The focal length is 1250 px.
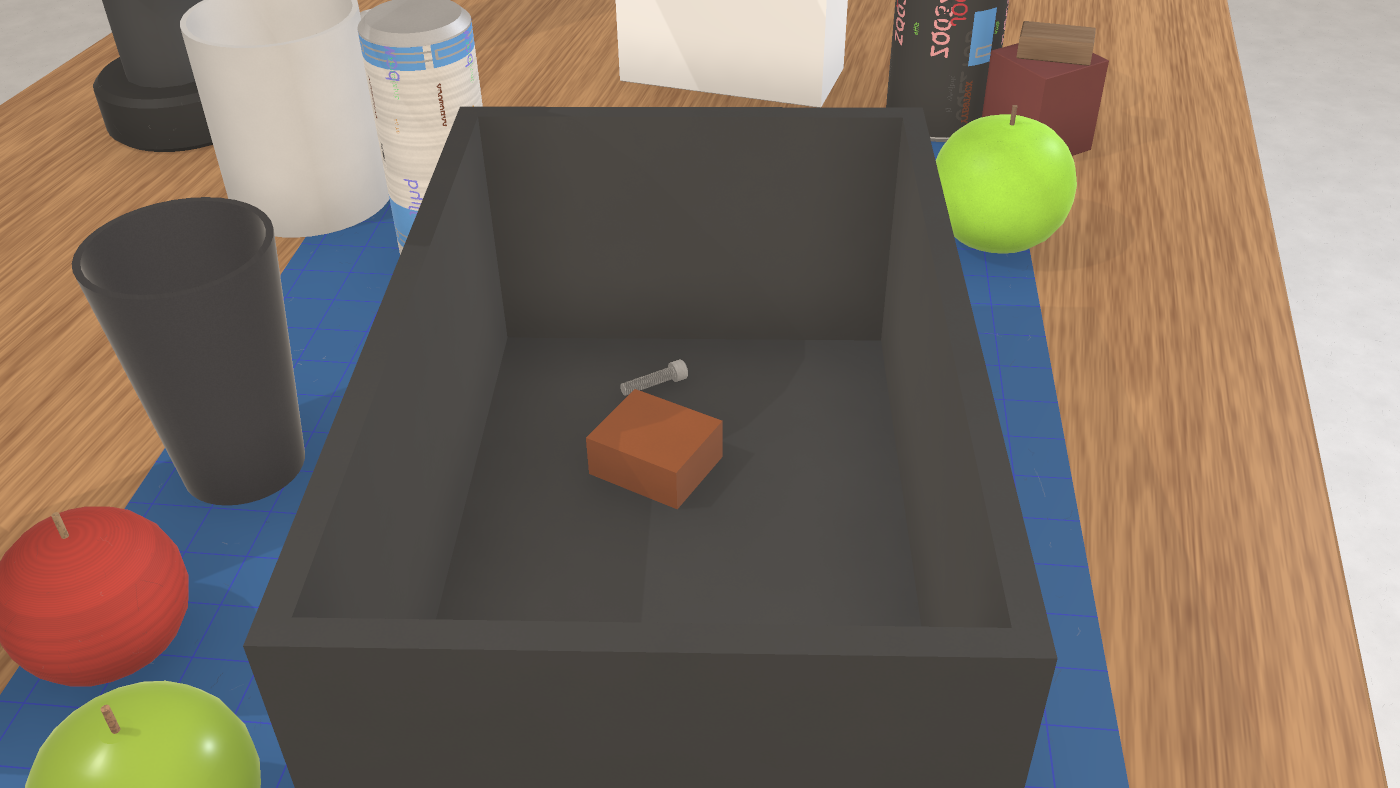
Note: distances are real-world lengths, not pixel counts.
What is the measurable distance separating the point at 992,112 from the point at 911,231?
0.29m

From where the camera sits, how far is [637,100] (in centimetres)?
82.0

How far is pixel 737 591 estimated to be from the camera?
47.9 cm

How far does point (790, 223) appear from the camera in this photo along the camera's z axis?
56.5 cm

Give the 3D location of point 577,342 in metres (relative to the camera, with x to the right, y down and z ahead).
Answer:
(-0.059, -0.025, 0.606)

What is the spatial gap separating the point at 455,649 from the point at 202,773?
11.0 cm

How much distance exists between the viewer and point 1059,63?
0.72 m

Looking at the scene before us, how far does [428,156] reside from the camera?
607 mm

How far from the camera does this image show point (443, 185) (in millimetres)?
490

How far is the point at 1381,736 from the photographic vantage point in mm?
1323

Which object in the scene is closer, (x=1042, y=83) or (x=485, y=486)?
(x=485, y=486)

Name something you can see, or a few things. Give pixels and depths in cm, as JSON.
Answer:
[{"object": "cup", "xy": [202, 339], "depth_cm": 46.3}]

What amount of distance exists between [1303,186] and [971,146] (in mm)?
1870

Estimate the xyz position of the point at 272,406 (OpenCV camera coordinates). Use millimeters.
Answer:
(-172, 5, 504)

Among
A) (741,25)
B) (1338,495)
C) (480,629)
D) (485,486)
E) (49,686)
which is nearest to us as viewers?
(480,629)

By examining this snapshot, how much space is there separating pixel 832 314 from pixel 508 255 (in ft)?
0.51

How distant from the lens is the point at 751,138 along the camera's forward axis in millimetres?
539

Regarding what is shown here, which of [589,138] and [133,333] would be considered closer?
[133,333]
